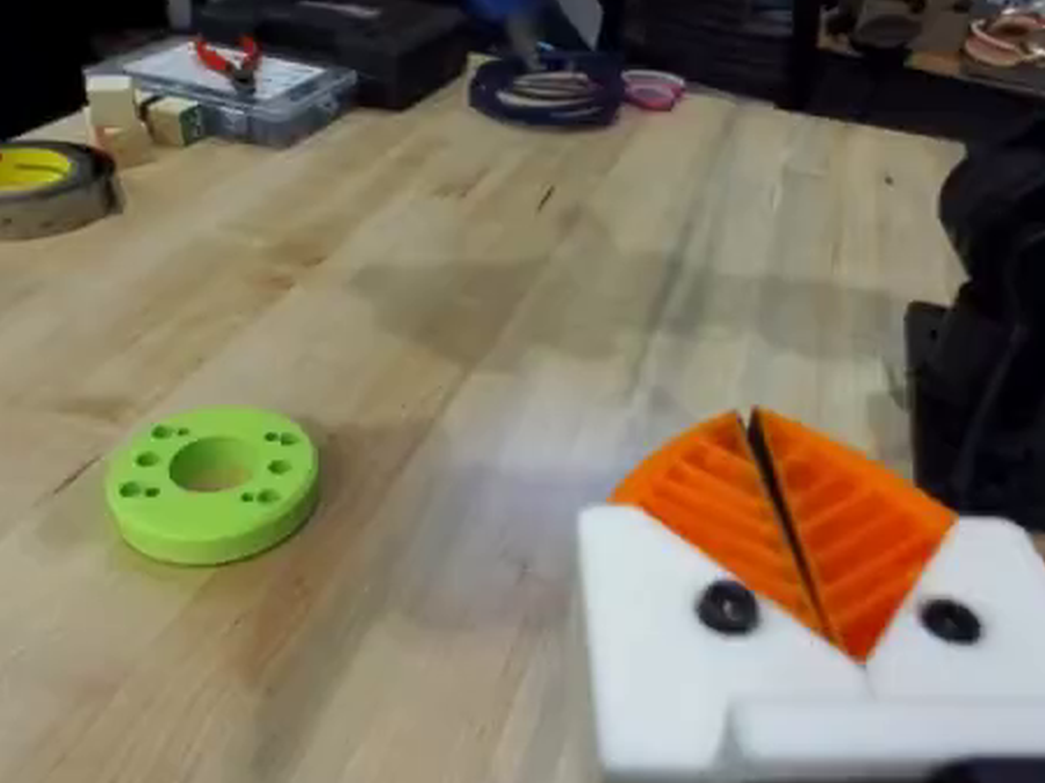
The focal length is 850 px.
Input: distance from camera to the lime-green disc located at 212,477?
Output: Close to 391 millimeters.
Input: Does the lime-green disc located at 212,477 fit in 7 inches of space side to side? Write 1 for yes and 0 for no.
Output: 1
